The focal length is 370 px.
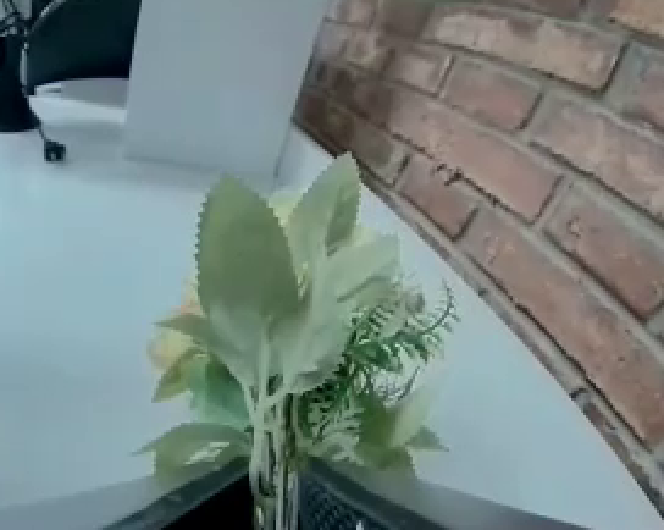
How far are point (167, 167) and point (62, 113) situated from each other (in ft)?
0.871

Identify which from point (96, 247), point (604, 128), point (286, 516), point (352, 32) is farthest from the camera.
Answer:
point (352, 32)

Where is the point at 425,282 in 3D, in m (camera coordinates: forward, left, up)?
(0.289, -0.073, -0.013)

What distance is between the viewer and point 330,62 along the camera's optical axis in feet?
1.910

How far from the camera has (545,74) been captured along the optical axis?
28.7 cm

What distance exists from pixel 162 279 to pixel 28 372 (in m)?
0.131

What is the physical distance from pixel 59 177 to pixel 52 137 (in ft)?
0.427

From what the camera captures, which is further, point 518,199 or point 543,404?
point 518,199

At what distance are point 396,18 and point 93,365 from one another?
51.9cm

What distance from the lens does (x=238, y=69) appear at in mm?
433

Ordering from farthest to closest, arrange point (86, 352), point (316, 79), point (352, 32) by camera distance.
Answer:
point (316, 79), point (352, 32), point (86, 352)

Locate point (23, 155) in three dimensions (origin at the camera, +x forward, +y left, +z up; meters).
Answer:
(0.359, 0.378, 0.144)

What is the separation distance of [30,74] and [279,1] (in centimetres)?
53.1

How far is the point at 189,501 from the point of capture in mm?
73

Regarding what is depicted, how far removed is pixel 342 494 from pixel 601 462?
193 mm

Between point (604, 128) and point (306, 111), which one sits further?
point (306, 111)

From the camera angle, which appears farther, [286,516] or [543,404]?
[543,404]

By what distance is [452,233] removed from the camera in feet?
1.225

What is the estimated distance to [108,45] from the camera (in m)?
0.583

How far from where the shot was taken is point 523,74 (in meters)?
0.305

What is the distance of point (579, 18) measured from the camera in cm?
25.4

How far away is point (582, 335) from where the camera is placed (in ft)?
0.852

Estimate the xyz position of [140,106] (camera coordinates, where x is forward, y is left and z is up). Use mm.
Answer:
(407, 233, 203)
